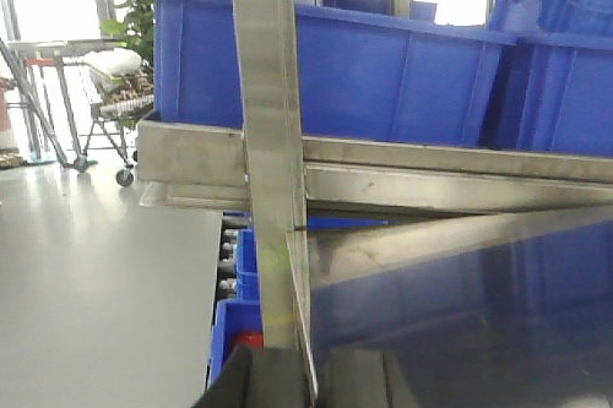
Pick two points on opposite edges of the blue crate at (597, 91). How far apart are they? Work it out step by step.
True span: about 14.0 cm
Edges: (593, 155), (602, 39)
Apparent span = sqrt((602 - 593)^2 + (155 - 39)^2) = 116 px
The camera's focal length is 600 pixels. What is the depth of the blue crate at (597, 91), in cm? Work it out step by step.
Depth = focal length * true span / apparent span = 600 * 14.0 / 116 = 72.4 cm
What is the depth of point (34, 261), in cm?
269.8
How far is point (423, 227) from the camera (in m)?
0.702
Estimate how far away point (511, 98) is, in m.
0.813
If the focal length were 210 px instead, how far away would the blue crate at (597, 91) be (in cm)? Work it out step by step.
Depth = focal length * true span / apparent span = 210 * 14.0 / 116 = 25.3 cm
